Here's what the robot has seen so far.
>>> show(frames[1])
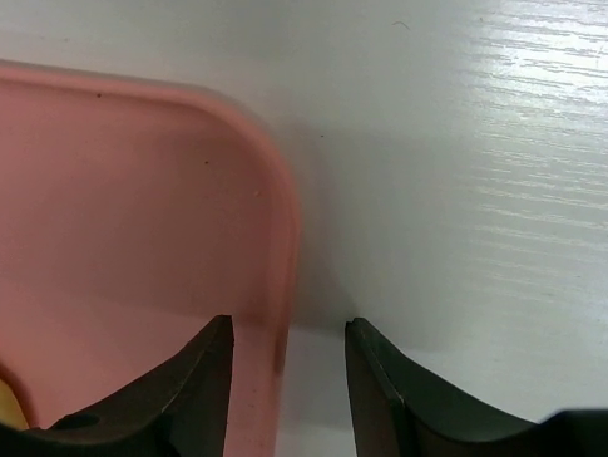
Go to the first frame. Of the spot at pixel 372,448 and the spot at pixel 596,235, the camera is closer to the spot at pixel 372,448.
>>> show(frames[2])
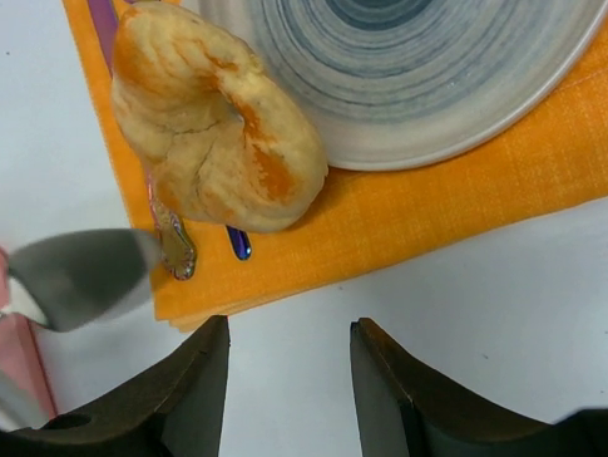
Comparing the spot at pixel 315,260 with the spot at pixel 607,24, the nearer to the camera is the spot at pixel 607,24.
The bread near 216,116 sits 21.8 centimetres from the camera.
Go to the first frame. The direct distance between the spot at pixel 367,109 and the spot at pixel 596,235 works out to 6.7 centimetres.
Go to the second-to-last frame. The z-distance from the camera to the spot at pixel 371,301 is 14.7 centimetres.
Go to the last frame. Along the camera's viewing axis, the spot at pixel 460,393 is 8.7 centimetres out.
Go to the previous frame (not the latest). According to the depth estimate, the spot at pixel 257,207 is 14.3 centimetres from the camera.
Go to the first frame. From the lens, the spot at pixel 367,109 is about 12.9 centimetres away.
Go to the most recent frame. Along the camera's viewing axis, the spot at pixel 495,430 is 6.5 centimetres out.
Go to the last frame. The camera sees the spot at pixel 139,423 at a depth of 7.0 centimetres.
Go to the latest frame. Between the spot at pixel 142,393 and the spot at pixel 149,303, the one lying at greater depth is the spot at pixel 149,303.
